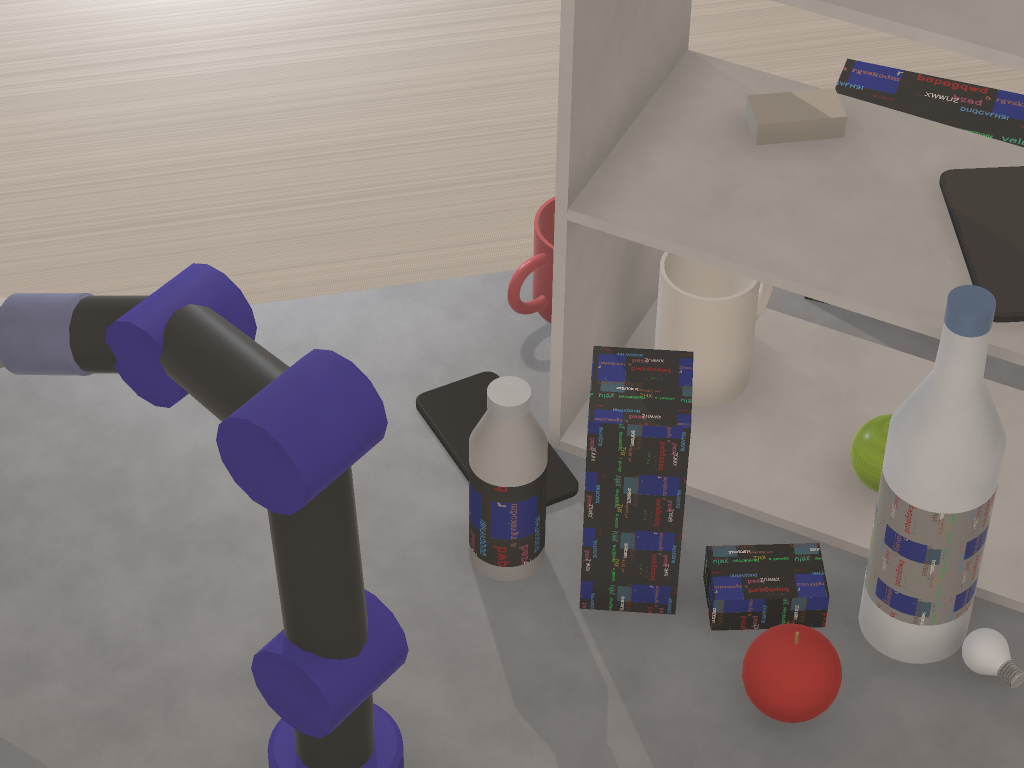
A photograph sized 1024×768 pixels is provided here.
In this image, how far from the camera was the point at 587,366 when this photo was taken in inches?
73.68

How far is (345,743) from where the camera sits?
1586 millimetres

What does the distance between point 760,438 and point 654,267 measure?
0.172 m

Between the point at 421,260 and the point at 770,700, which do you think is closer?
the point at 770,700

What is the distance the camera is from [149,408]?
1901 millimetres

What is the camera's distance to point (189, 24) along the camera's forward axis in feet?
7.144

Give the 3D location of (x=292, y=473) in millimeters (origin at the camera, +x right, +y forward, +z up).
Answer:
(-123, 1399, -50)

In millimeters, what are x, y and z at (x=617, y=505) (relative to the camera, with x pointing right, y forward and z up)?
(71, 1683, -82)

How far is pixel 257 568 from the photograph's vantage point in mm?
1782

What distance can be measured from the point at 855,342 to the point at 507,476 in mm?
379

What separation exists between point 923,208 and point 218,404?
1.732 ft

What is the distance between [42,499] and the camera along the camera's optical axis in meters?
1.830

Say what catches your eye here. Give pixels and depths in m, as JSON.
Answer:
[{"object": "bottle", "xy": [507, 484], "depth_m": 1.709}, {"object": "box", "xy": [635, 478], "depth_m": 1.664}]

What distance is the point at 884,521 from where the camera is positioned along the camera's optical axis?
5.447 feet

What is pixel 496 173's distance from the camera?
2.365m

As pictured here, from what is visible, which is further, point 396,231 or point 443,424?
point 396,231

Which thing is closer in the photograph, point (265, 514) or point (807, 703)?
point (807, 703)

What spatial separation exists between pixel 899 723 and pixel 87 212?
3.186 feet
